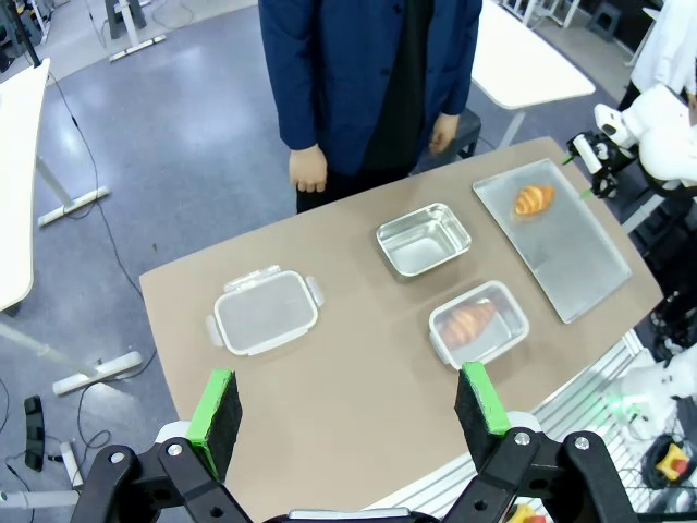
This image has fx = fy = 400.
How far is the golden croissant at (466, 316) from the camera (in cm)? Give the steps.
Real size ≈ 7.2 cm
Edge pixels: (463, 305), (474, 338)
Size in the image = √((474 − 463)² + (338 − 305)²) = 35 px
Distance = focal length × real size / size in the image = 400 × 7.2 / 35 = 82.3 cm
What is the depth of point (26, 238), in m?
0.787
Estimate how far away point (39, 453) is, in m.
1.247
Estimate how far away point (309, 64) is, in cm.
63.5
